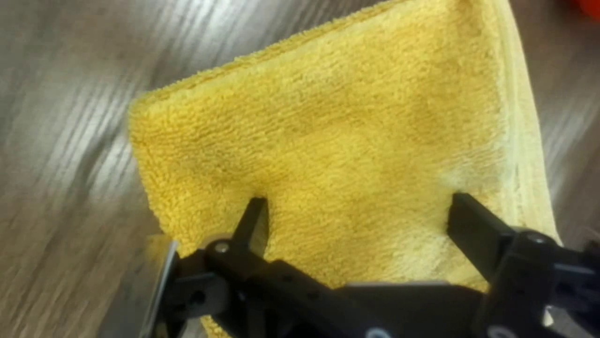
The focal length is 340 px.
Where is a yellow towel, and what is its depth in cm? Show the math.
Position in the image: (327, 155)
Edge pixels: (150, 209), (538, 123)
Size in the image = √((538 - 150)² + (209 - 123)²) = 397 px
Physical size ≈ 18.0 cm
Depth = focal length · physical size / size in the image = 340 · 18.0 / 397 = 15.4 cm
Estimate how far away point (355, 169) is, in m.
0.155
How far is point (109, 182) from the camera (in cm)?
15.4
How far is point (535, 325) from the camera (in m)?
0.072
